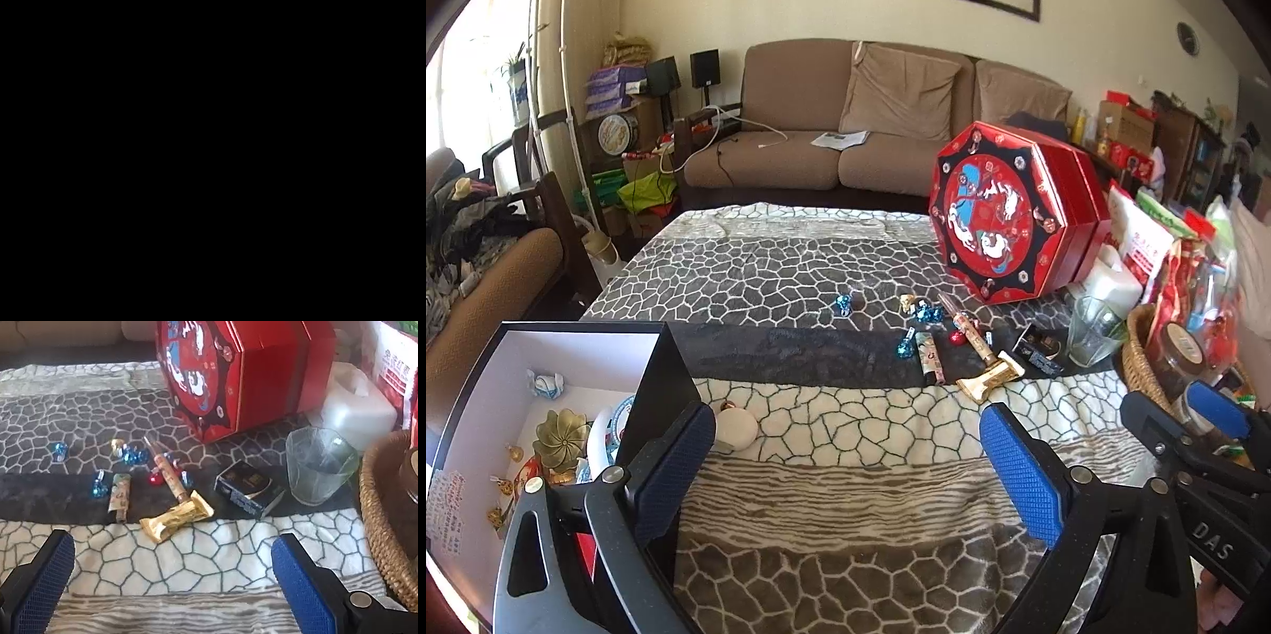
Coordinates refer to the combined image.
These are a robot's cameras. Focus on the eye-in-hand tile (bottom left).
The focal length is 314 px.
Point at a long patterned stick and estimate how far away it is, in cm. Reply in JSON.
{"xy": [168, 476], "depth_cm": 40.1}
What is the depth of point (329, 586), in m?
0.080
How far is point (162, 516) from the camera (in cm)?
35.7
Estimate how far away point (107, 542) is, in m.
0.344
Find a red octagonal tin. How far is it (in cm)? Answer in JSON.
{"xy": [232, 352], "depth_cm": 32.1}
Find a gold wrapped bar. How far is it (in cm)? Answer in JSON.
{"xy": [176, 520], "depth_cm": 35.1}
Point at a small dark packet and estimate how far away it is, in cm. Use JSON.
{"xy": [247, 489], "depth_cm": 36.4}
